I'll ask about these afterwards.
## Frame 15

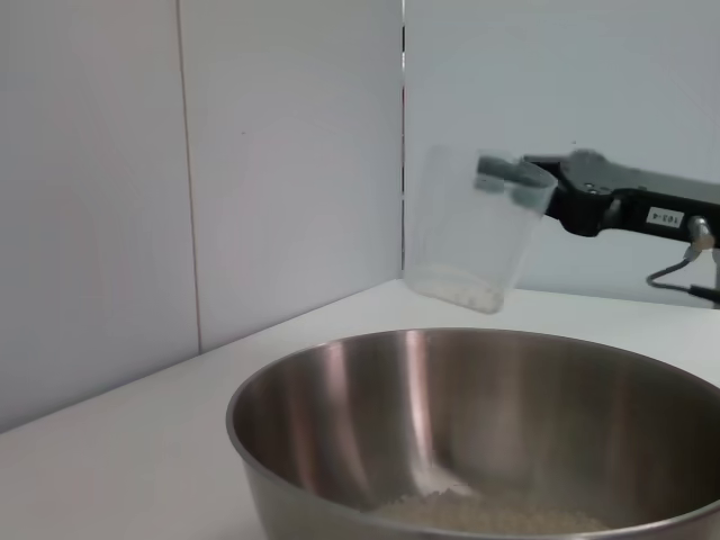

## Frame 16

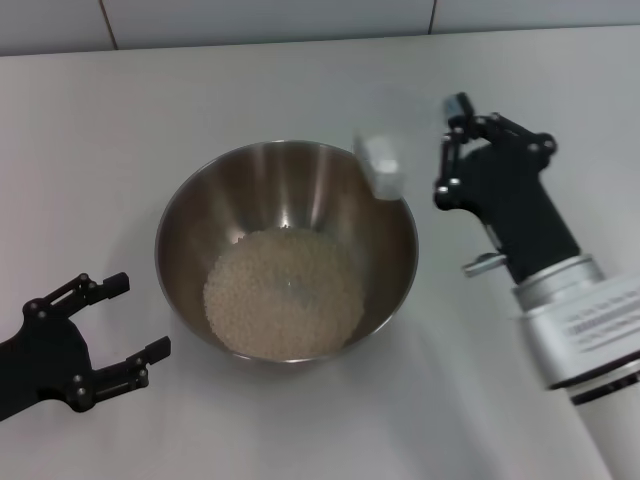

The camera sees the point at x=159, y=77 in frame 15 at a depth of 58.0cm.
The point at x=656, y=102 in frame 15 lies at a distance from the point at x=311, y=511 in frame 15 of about 70.1cm.
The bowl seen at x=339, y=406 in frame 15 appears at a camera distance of 37.9cm.
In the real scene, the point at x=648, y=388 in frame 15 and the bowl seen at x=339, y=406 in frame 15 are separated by 15.9cm, point to point.
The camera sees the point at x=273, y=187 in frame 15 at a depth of 72.2cm.
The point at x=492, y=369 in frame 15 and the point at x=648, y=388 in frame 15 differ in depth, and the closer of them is the point at x=648, y=388 in frame 15.
